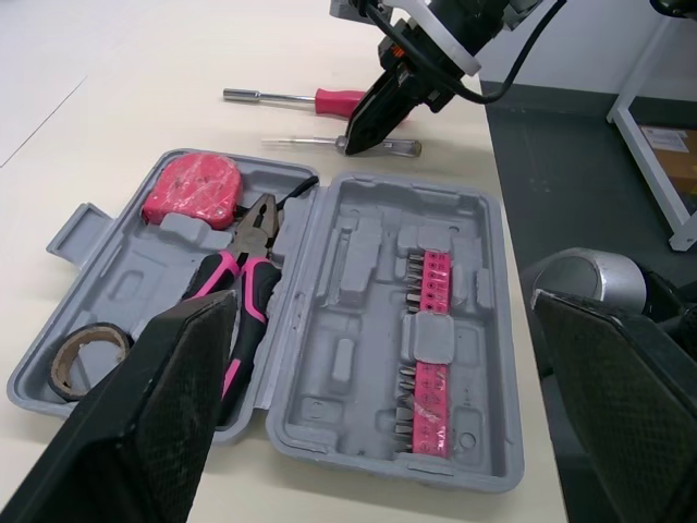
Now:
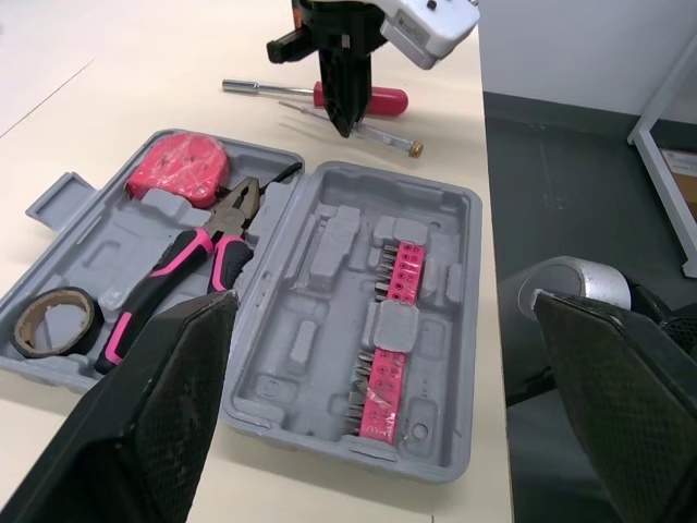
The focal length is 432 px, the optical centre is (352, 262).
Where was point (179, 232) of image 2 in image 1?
[203, 257]
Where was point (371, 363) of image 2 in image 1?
[414, 377]
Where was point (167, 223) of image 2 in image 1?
[188, 248]
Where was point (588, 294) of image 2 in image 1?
[604, 285]
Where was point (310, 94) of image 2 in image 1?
[312, 101]
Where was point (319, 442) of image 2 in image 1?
[376, 463]
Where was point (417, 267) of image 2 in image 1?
[445, 275]
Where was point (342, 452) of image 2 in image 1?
[400, 471]
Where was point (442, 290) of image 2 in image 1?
[472, 296]
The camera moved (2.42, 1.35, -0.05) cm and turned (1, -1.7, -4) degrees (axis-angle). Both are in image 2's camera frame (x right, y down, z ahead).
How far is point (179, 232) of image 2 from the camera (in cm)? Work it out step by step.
Same point in image 1: (203, 257)
Lens distortion: small
Without the rotation = (203, 257) rotated by (-1, 1.7, 4) degrees = (218, 255)
Parallax in x = 218 - 179 = 39 px
Pixels from centre = 218 - 352 = -134 px
Depth = (focal length · move right - pixels from centre · move ahead) / parallax = (432 · 2.42 - (-134) · (-0.05)) / 39 = (1045.44 - 6.7) / 39 = 1038.74 / 39 = 26.6 cm
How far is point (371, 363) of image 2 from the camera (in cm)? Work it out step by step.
Same point in image 1: (414, 377)
Lens distortion: small
Without the rotation = (414, 377) rotated by (-1, 1.7, 4) degrees = (419, 390)
Parallax in x = 419 - 371 = 48 px
Pixels from centre = 419 - 352 = 67 px
Depth = (focal length · move right - pixels from centre · move ahead) / parallax = (432 · 2.42 - 67 · (-0.05)) / 48 = (1045.44 - (-3.35)) / 48 = 1048.79 / 48 = 21.8 cm
